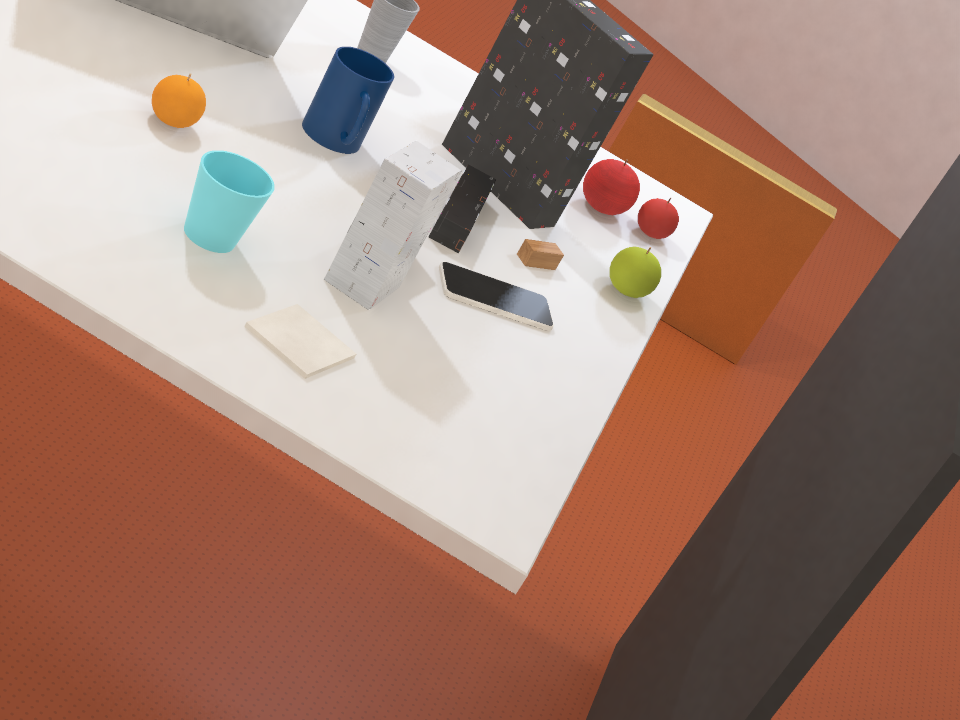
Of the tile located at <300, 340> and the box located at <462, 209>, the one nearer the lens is the tile.
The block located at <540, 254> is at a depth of 2.34 m.
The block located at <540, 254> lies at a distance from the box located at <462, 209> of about 0.12 m.
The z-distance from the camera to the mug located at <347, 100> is 2.31 m.
